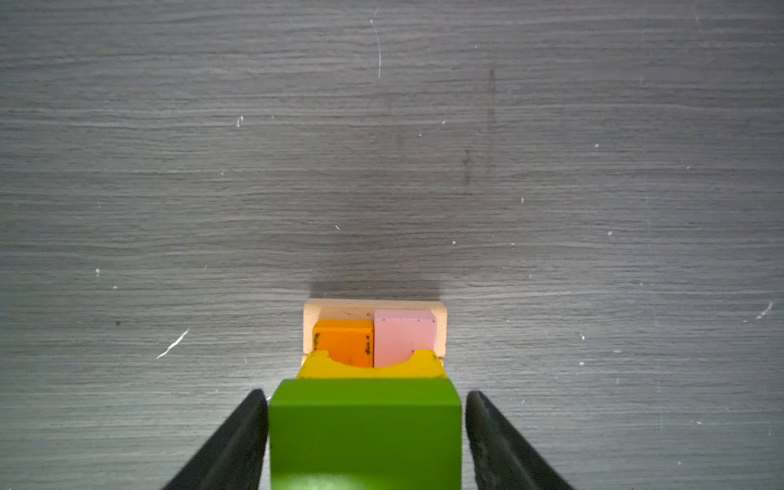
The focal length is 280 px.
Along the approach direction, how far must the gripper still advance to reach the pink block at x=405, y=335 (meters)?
roughly 0.035m
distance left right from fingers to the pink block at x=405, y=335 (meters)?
right: 0.015m
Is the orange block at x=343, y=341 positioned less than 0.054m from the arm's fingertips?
yes
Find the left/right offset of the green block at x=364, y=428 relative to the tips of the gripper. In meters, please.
left: 0.002m
